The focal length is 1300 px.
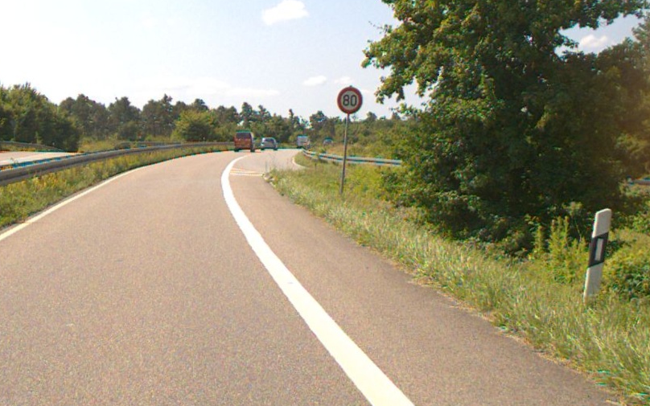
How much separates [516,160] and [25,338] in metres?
12.6

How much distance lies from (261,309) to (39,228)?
9.51 metres

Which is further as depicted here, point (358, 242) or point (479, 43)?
point (479, 43)

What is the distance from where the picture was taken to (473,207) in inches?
872

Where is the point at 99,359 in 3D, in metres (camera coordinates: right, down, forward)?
(-1.55, 1.03, 8.86)

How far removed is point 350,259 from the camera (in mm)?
16645

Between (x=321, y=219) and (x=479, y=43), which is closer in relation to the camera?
(x=479, y=43)

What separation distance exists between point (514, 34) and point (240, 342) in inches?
466

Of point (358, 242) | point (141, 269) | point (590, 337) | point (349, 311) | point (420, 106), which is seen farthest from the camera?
point (420, 106)

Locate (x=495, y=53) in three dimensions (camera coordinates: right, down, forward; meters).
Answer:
(2.72, -2.30, 21.31)

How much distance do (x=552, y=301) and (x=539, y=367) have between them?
1974 millimetres

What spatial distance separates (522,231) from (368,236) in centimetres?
251

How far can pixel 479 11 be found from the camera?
20.9 m

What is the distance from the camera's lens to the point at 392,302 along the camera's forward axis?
12429 mm

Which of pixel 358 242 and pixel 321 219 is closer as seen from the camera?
pixel 358 242

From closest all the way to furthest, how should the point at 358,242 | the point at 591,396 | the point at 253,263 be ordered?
the point at 591,396, the point at 253,263, the point at 358,242

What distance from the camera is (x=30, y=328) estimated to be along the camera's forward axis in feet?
33.2

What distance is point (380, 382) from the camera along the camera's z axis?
27.5 ft

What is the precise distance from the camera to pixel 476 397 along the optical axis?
7.99m

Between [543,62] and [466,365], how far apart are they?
12903 millimetres

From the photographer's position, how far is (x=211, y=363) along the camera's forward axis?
8.72 metres

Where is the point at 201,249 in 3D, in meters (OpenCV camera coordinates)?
(-1.66, 0.60, 17.58)

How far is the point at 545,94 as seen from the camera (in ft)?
67.2
